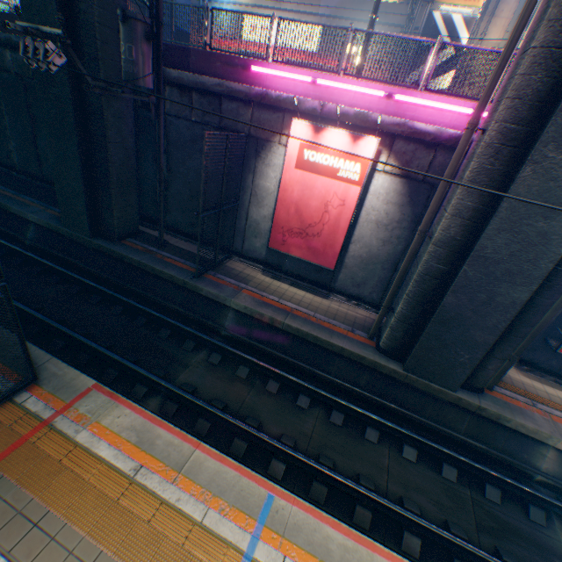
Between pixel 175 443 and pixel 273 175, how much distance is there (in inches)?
342

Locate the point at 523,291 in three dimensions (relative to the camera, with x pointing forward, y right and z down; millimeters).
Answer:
(6391, 5522, 230)

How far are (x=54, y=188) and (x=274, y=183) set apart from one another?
12.5 meters

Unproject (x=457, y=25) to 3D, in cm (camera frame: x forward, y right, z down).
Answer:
(1630, 1026, -1479)

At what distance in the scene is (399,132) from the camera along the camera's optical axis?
814 centimetres

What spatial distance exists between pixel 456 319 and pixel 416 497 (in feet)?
14.3

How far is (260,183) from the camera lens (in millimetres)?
10570

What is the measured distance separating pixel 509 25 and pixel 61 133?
2619cm

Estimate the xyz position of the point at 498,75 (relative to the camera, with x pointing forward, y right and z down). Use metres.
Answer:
(5.77, 4.46, -4.23)

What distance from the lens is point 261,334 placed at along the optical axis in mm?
9680

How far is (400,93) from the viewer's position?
26.9 feet

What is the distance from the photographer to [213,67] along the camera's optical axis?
9.81 metres

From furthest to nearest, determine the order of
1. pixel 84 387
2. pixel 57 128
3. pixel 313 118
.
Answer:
pixel 57 128 → pixel 313 118 → pixel 84 387

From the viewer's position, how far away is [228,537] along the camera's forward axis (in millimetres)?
4352

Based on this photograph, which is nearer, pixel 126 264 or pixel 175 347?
pixel 175 347

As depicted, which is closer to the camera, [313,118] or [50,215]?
[313,118]

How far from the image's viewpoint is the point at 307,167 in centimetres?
903

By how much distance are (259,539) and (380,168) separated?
31.1 feet

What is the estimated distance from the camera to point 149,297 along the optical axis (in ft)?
35.4

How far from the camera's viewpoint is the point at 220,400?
7648 mm

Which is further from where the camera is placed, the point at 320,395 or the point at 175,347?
the point at 175,347

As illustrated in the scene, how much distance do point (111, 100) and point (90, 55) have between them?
1167 millimetres

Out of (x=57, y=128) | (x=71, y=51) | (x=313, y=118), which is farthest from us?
(x=57, y=128)
